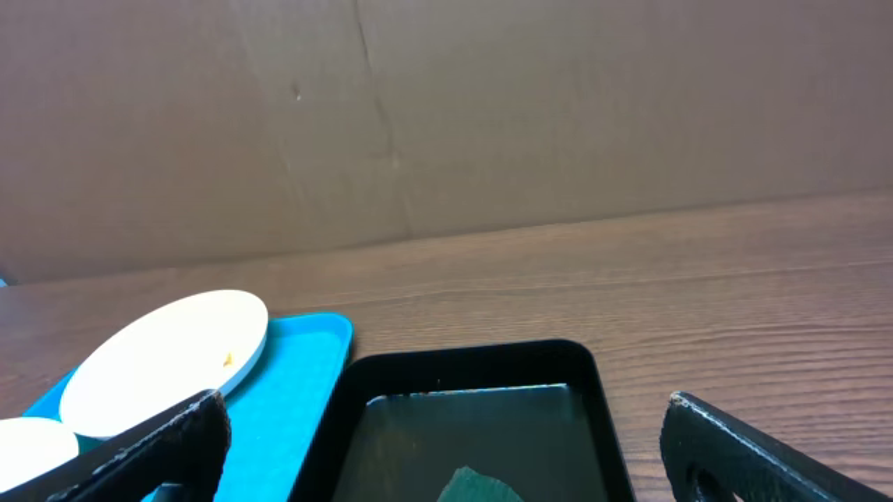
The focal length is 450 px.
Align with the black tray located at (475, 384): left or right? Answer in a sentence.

Measured against the claw, the black tray located at (475, 384) lies right.

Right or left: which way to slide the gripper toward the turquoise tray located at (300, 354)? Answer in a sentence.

For alignment with the turquoise tray located at (300, 354), the direction of travel is left.

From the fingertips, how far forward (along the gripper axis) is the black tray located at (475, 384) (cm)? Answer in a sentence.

Along the gripper's pointing direction, the black tray located at (475, 384) lies ahead of the fingertips by 20.7 centimeters.

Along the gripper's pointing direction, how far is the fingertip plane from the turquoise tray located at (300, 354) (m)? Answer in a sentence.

Moving straight along its axis, the tool tip reaches the level of the turquoise tray located at (300, 354) after 0.286 meters.

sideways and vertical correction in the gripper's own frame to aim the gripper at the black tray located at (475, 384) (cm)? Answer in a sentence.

The sideways and vertical offset from the gripper's axis to the black tray located at (475, 384) is 2.4 centimeters to the right and 17.2 centimeters down.

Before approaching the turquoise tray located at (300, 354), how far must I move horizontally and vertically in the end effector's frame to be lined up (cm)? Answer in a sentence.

In the gripper frame, pointing the fingers straight at the turquoise tray located at (300, 354) calls for a shift of 14.1 centimeters to the left and 20.6 centimeters down.

